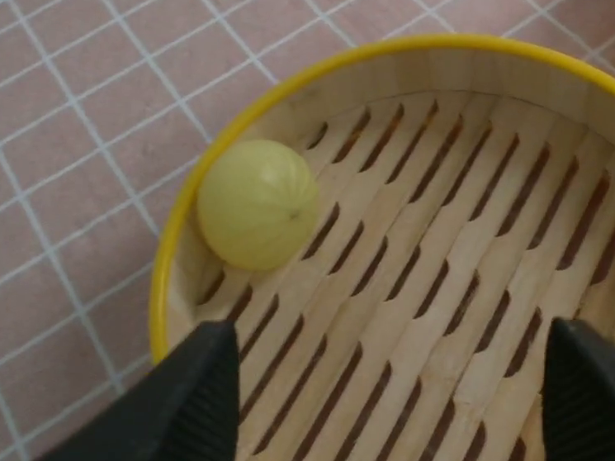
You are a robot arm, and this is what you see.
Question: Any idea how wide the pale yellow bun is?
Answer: 54mm

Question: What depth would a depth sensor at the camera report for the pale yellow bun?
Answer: 298mm

